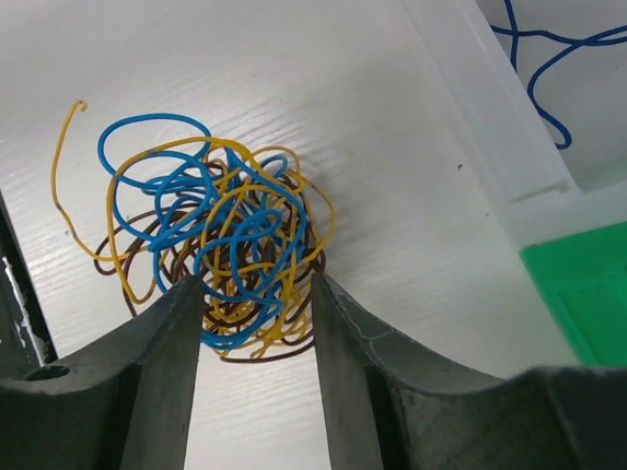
Can you tell how far the spot at pixel (16,67) is from the camera?
a) 4.8 inches
b) 9.4 inches
c) 2.5 inches
d) 1.3 inches
Answer:
b
Can you tell how far the spot at pixel (580,93) is from the camera?
a) 37.5 inches
b) 21.8 inches
c) 12.7 inches
d) 7.4 inches
Answer:
d
Can you tell how far the spot at pixel (580,30) is from the camera?
a) 32.8 inches
b) 15.5 inches
c) 69.3 inches
d) 7.3 inches
Answer:
d
Can you tell how far the spot at pixel (553,333) is from the camera?
a) 4.0 inches
b) 7.8 inches
Answer:
b
Can you tell how far the spot at pixel (359,445) is from the camera?
a) 3.0 inches
b) 4.6 inches
Answer:
a
Can you tell how far the spot at pixel (618,24) is from the camera?
a) 4.0 inches
b) 24.1 inches
c) 7.3 inches
d) 13.2 inches
Answer:
c
Range to the spot at pixel (582,139)?
a) 7.4 inches
b) 3.9 inches
c) 14.3 inches
Answer:
a
